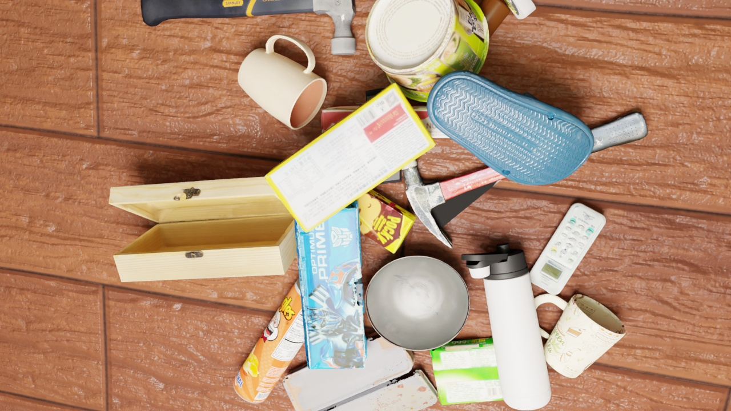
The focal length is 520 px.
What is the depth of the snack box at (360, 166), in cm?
66.1
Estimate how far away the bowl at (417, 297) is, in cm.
77.9
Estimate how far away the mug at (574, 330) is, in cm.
75.4
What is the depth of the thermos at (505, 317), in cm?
74.0
